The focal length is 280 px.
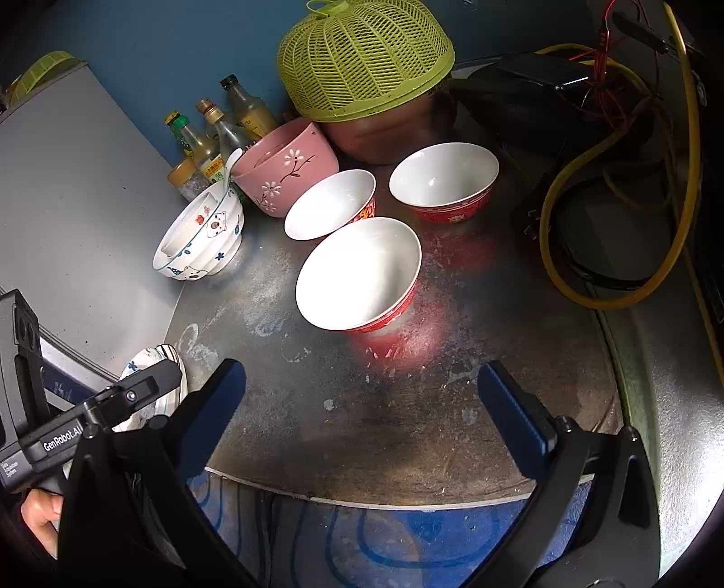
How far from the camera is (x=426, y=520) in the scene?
0.453 feet

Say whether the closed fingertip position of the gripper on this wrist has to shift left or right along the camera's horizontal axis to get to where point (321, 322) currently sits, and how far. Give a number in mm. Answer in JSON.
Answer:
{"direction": "left", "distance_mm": 29}

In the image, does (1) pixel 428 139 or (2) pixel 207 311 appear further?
(2) pixel 207 311

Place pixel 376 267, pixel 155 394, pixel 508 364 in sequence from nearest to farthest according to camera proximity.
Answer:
pixel 155 394 < pixel 508 364 < pixel 376 267

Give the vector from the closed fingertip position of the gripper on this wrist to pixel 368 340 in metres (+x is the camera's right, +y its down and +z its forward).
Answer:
(0.008, 0.009, 0.107)

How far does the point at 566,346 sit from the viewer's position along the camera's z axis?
15.5 centimetres

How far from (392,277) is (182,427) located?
0.691ft

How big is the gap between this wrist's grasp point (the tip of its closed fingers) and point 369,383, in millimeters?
93

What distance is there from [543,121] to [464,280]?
0.189 m

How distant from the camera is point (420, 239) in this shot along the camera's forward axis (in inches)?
10.76

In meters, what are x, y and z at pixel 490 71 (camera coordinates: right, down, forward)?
(0.159, -0.257, 0.229)

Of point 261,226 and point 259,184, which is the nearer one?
point 259,184

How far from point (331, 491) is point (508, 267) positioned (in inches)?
9.18

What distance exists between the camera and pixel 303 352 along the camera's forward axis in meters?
0.260

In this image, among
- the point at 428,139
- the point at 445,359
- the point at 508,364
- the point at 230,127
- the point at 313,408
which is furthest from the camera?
the point at 230,127

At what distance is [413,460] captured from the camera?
0.164 m

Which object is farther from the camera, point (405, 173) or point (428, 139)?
point (428, 139)

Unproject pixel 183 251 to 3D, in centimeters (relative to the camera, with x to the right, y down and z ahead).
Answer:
(-24.3, -5.0, 33.2)

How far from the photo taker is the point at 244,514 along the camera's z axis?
184 millimetres

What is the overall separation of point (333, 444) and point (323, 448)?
0.034 feet

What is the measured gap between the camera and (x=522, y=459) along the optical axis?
6.5 centimetres

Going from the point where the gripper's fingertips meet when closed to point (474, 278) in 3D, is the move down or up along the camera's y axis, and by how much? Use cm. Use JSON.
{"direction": "up", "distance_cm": 4.4}

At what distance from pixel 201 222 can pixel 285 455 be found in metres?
0.332

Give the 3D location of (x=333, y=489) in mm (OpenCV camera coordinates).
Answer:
(-18, 155, 172)

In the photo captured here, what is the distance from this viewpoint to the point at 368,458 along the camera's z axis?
17.7 cm

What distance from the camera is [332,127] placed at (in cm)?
33.0
